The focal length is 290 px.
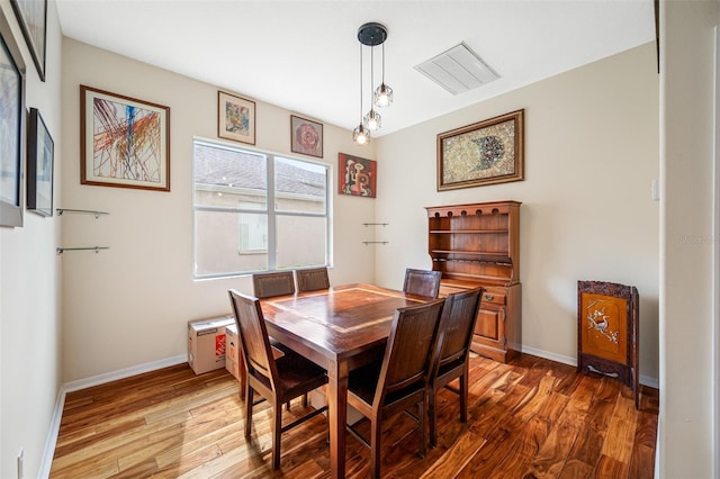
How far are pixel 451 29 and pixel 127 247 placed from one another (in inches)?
132

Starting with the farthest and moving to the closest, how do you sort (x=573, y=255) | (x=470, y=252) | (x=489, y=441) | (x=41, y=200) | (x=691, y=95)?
(x=470, y=252), (x=573, y=255), (x=489, y=441), (x=41, y=200), (x=691, y=95)

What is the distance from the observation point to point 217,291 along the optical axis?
319cm

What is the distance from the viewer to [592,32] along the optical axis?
91.6 inches

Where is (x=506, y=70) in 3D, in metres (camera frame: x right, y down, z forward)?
(1.45, -1.67, 2.87)

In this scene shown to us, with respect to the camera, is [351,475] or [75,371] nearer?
[351,475]

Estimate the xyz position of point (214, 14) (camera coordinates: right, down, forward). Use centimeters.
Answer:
(-107, -166, 214)

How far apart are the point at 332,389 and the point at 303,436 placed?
0.73m

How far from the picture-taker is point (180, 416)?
2.10 metres

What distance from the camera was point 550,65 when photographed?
280cm

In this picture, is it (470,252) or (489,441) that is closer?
(489,441)

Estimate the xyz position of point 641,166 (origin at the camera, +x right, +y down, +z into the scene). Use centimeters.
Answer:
(243, -63, 250)

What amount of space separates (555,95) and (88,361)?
16.5ft

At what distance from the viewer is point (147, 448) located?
1.79 m

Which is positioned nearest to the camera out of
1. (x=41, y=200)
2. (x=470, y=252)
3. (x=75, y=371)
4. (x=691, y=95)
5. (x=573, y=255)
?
(x=691, y=95)

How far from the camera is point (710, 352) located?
934 mm

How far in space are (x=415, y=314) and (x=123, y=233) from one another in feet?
8.99

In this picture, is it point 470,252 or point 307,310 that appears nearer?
point 307,310

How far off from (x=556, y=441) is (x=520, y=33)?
2.98m

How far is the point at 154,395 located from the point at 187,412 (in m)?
0.45

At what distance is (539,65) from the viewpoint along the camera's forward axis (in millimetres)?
2799

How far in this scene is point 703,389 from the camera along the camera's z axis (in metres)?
0.95

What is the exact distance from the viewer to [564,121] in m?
2.93
